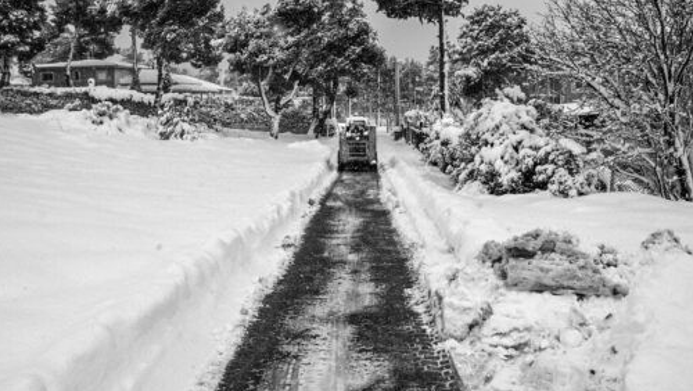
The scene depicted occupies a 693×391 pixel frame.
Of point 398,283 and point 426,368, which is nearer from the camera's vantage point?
point 426,368

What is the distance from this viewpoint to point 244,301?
19.4 ft

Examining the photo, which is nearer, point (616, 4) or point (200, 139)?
point (616, 4)

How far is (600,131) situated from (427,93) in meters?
68.3

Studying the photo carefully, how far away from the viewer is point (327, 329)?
508 centimetres

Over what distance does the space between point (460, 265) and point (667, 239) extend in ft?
7.20

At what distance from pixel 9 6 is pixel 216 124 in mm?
15001

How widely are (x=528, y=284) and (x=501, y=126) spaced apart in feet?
26.7

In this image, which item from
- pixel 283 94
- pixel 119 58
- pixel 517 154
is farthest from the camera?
pixel 119 58

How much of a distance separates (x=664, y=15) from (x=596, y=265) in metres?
6.34

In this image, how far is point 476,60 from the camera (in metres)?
38.1

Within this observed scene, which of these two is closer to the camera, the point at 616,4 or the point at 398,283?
the point at 398,283

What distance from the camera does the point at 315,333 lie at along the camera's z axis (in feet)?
16.3

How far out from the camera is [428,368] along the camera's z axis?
166 inches

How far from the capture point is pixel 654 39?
364 inches

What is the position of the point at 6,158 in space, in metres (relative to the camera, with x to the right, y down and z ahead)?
(-7.21, -0.78, 11.35)

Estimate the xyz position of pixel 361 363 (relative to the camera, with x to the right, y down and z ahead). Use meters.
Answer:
(0.12, 1.37, 4.27)

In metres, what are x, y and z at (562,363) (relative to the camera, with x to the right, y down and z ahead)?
(1.63, 1.27, 3.96)

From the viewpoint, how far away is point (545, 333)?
4.42m

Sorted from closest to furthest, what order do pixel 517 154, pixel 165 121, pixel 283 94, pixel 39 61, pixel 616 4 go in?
1. pixel 616 4
2. pixel 517 154
3. pixel 165 121
4. pixel 283 94
5. pixel 39 61

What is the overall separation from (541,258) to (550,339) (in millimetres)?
1090

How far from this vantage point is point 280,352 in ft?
14.9

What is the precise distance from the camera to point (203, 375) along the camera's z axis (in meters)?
4.16
